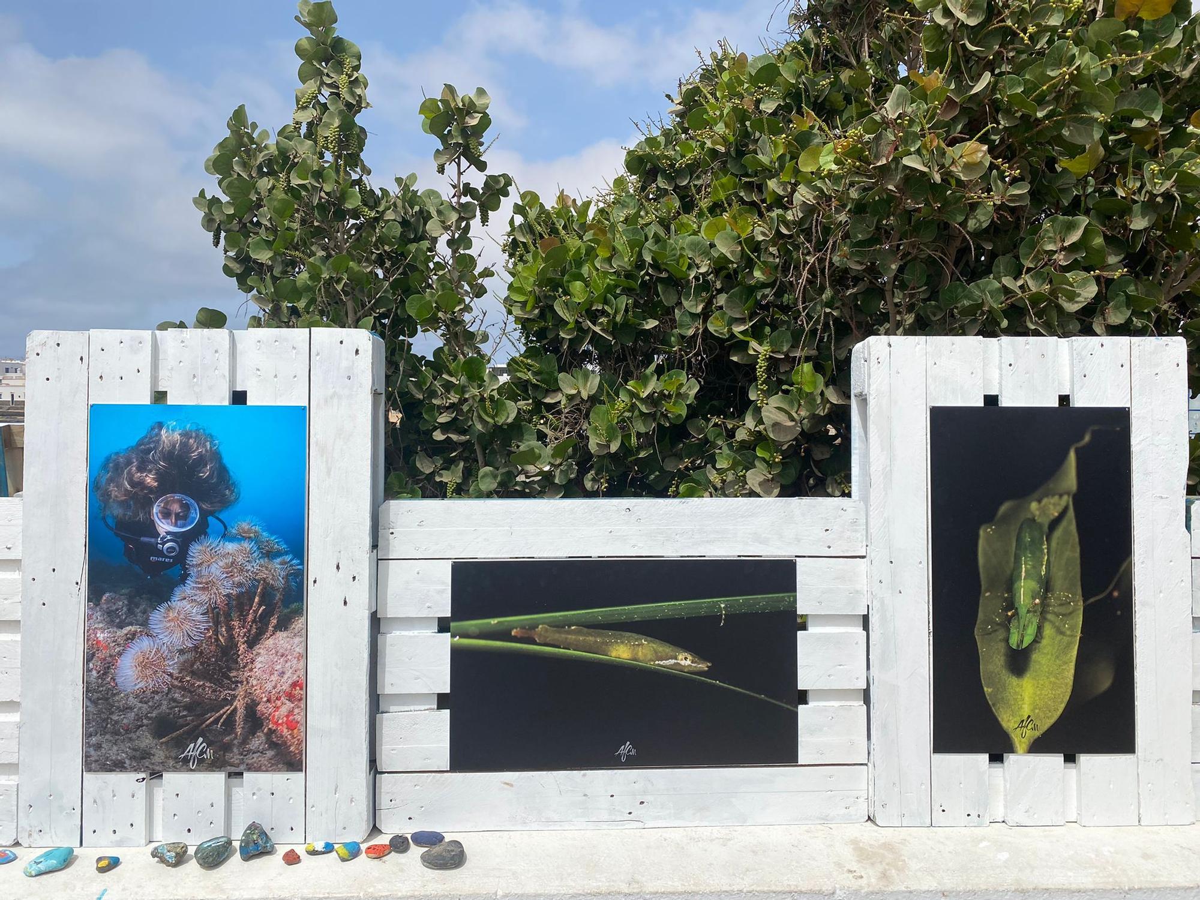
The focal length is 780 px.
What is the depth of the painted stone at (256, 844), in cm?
287.5
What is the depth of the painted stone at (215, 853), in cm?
280.5
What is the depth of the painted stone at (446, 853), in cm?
280.5
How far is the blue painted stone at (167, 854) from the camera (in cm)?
281.1
